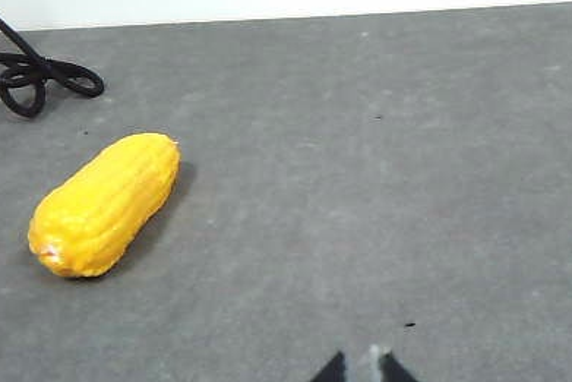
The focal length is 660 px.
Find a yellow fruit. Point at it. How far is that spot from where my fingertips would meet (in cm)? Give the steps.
Where the fingertips would meet: pixel (368, 366), depth ≈ 13.4 cm
Yellow fruit: pixel (85, 223), depth ≈ 33.3 cm
Ahead = object depth − fingertip depth = 33.3 − 13.4 = 19.9 cm
Right of the fingertips ≈ -14.3 cm
Down from the fingertips ≈ -3.4 cm
Distance = √(ahead² + right² + down²) = √(19.9² + (-14.3)² + (-3.4)²) = 24.7 cm
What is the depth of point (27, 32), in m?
0.72
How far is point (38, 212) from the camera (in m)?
0.34
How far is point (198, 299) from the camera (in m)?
0.34
